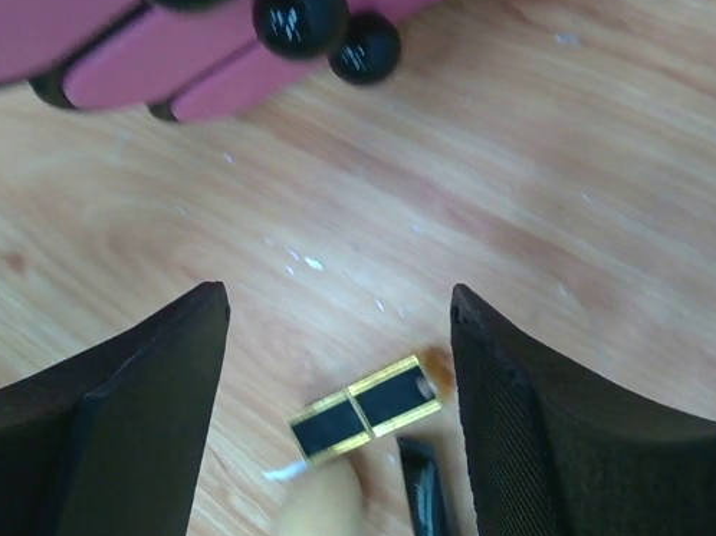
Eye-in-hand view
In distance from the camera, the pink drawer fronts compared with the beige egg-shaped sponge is closer.
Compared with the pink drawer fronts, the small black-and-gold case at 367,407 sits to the right in the photo.
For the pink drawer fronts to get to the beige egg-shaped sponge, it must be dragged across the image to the right.
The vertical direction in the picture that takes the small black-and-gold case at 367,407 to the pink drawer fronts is up.
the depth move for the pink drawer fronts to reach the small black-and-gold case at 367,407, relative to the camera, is farther
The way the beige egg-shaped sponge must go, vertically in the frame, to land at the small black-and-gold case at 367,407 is up.
